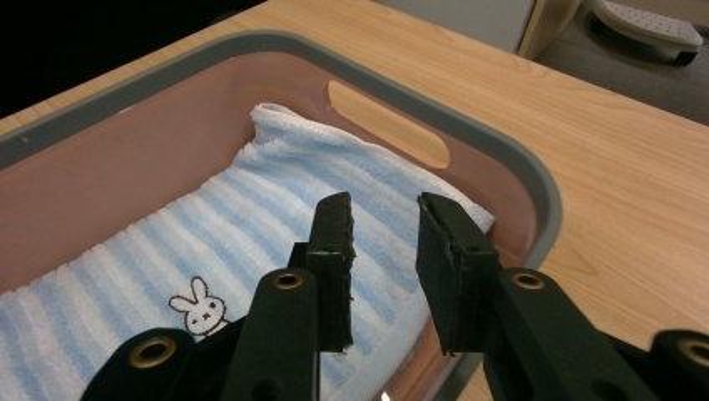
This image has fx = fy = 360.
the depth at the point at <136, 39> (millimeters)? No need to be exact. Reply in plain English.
The z-distance from the camera to the point at <136, 39> is 1199 mm.
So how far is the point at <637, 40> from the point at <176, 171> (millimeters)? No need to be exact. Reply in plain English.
The distance of the point at <637, 40> from the point at <176, 171> is about 1766 mm.
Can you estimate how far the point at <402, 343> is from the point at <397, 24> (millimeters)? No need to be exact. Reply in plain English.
The straight-line distance between the point at <397, 24> and the point at <402, 343> is 342 mm.
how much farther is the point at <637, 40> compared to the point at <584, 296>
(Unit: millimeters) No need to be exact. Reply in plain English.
The point at <637, 40> is farther from the camera than the point at <584, 296> by 1180 mm.
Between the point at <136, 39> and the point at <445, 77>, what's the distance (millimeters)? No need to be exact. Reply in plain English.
The distance separating the point at <136, 39> and the point at <445, 77> is roughly 1261 mm.
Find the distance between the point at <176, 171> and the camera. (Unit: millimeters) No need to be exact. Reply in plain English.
From the lens, the point at <176, 171> is about 217 mm away.
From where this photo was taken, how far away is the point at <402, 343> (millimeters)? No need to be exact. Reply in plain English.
Seen from the camera, the point at <402, 343> lies at a depth of 159 mm.
